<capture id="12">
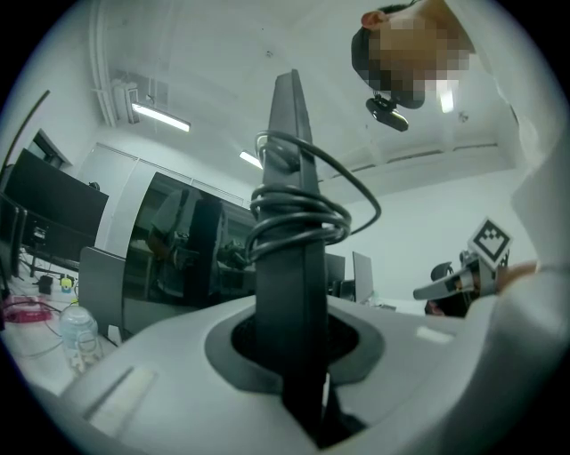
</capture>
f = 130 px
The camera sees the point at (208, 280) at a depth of 0.26 meters.
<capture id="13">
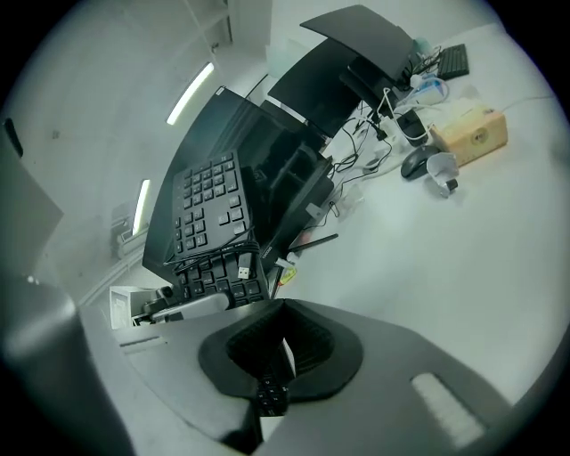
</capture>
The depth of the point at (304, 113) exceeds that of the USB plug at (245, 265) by 0.35 meters.
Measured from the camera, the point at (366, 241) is 0.25 meters away.
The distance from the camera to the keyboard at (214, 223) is 0.18 meters.
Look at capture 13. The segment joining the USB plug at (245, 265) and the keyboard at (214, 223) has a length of 0.08 meters.
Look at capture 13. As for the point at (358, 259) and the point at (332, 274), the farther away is the point at (332, 274).
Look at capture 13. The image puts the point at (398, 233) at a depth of 0.19 meters.
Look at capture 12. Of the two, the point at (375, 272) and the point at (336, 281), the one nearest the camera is the point at (336, 281).
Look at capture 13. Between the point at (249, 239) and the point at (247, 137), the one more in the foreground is the point at (249, 239).
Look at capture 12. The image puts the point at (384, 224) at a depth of 2.19 meters.
